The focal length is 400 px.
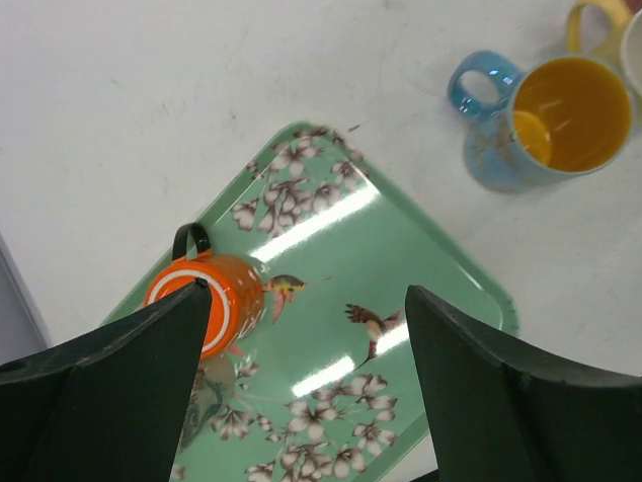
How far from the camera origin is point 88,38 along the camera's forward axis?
1.366ft

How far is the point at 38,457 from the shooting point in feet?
0.21

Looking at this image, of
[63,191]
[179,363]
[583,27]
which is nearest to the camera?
[179,363]

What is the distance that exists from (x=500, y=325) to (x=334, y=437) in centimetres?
19.9

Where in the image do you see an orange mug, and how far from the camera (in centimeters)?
(236, 288), 32.7 centimeters

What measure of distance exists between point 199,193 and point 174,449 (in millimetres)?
323

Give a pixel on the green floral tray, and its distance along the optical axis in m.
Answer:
(402, 252), 0.392 m

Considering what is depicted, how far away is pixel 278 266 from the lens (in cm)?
40.0

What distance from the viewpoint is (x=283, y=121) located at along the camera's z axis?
1.323 feet

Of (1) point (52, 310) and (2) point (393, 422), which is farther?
(1) point (52, 310)

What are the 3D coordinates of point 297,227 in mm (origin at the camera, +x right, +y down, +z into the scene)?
(-24, -14, 399)

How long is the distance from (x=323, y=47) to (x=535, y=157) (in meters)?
0.23

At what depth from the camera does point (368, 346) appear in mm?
394

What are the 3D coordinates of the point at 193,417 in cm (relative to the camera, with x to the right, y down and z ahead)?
(-10.2, 14.1, 31.4)

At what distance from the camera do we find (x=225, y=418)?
1.329 feet

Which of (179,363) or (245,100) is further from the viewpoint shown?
(245,100)

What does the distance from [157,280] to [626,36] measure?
1.300 feet

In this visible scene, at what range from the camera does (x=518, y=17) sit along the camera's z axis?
386mm

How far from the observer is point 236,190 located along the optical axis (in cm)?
39.7
